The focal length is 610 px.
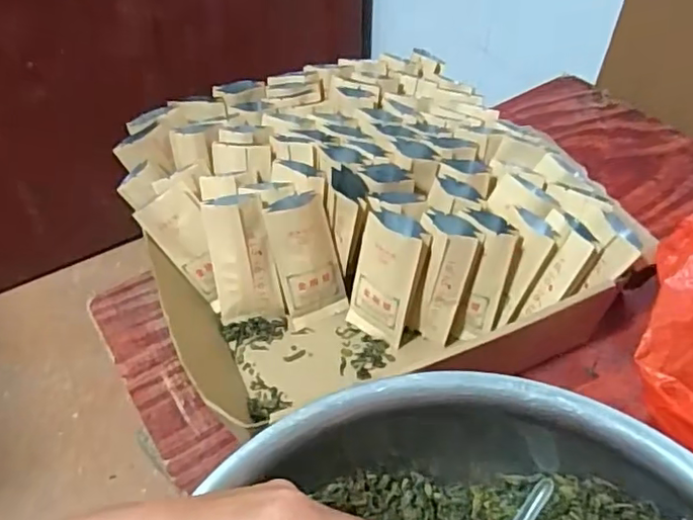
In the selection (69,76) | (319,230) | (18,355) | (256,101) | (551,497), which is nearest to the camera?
(551,497)

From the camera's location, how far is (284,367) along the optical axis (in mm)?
490

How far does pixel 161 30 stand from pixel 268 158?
0.64 m

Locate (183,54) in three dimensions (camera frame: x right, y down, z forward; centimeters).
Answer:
(-28.6, -36.1, 105.7)

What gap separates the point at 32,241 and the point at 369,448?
918 mm

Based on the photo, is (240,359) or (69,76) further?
(69,76)

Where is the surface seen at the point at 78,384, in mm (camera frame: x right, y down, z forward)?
(-465, 217, 1054)

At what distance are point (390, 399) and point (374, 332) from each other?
0.15m

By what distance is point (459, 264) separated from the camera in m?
0.44

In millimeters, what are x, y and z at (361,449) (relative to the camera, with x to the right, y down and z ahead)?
(10, 130, 420)

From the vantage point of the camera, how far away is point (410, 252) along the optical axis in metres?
0.44

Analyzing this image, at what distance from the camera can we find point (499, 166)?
50.4cm

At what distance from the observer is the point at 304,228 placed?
46.9cm

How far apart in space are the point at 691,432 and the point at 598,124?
1.453ft

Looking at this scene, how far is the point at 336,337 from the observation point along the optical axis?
0.51 metres

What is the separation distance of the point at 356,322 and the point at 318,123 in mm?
177

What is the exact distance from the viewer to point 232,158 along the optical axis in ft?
1.69

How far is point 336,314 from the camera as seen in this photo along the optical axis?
52.4cm

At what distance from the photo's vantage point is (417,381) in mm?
357

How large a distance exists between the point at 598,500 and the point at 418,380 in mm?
120

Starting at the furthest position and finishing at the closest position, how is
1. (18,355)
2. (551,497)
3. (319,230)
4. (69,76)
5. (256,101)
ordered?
(18,355), (69,76), (256,101), (319,230), (551,497)

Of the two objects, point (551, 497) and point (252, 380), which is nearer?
point (551, 497)

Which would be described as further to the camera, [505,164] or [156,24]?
[156,24]
